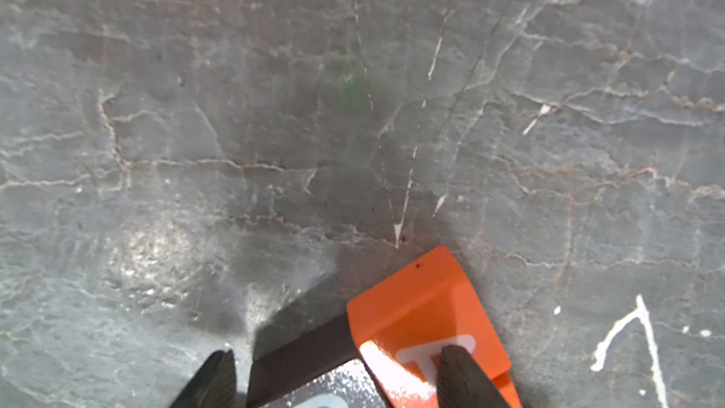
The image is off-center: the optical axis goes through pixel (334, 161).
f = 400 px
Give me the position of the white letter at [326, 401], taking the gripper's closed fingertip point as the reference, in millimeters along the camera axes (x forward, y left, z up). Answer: (1, 2, -6)
